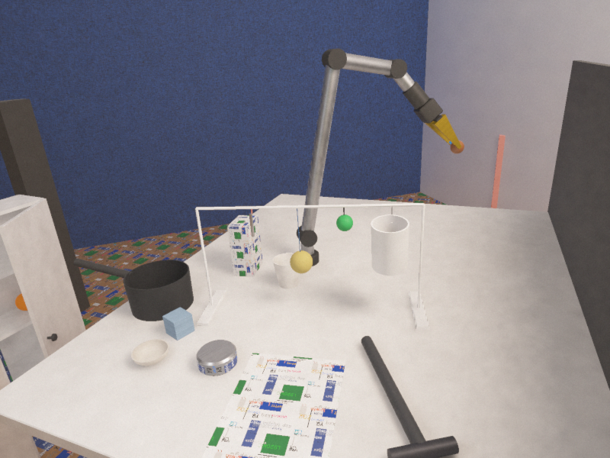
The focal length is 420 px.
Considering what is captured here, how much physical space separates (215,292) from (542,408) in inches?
32.04

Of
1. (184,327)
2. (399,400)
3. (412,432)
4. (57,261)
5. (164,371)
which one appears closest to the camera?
(412,432)

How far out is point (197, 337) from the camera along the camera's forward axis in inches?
39.76

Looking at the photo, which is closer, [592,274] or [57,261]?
[592,274]

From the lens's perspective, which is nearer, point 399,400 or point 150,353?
point 399,400

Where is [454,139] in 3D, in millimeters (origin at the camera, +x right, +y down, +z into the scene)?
(464, -279, 1307)

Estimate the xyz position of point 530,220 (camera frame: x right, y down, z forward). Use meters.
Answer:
(0.836, -0.030, 1.559)

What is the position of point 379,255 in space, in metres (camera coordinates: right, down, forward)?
(0.166, 0.059, 0.940)

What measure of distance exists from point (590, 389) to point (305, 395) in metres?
0.536

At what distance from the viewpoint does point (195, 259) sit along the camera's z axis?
4.662 ft

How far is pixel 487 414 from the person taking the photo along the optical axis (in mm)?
748

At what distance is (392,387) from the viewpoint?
31.02 inches

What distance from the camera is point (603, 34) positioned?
2256 millimetres

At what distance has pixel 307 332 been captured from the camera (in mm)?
1004

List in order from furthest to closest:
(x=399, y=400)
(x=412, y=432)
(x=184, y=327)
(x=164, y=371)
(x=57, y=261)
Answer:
(x=57, y=261) → (x=184, y=327) → (x=164, y=371) → (x=399, y=400) → (x=412, y=432)

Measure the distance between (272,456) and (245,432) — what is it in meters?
0.073

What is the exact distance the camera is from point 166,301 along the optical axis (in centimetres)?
107.5

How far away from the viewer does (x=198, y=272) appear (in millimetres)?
1330

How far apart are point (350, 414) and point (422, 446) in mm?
145

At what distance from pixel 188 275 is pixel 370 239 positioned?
65.8 centimetres

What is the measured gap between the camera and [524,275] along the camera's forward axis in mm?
1194

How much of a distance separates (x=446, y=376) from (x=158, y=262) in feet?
2.670
